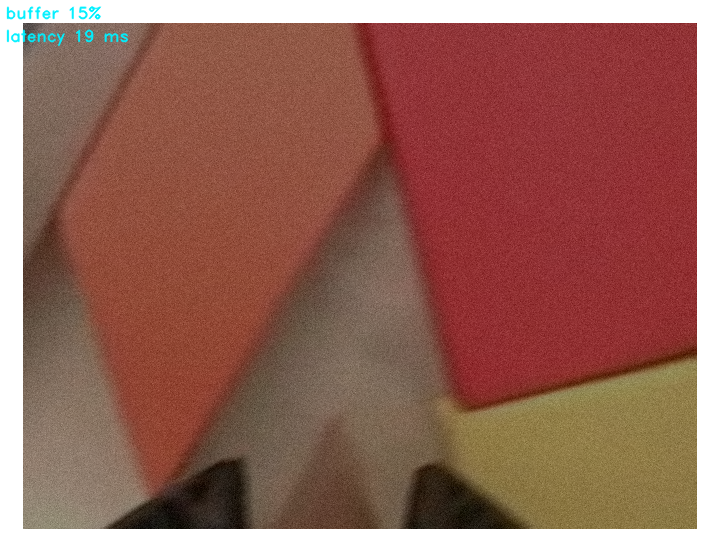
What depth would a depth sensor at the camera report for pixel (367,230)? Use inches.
4.8 in
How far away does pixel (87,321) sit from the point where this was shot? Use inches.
4.7 in
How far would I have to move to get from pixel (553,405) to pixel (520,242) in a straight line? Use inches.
0.8 in
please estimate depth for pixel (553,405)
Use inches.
4.7 in
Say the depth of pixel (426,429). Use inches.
5.0 in
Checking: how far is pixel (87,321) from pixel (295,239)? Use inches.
1.1 in
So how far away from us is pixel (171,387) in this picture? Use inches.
4.5 in
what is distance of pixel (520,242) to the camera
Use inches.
4.5 in
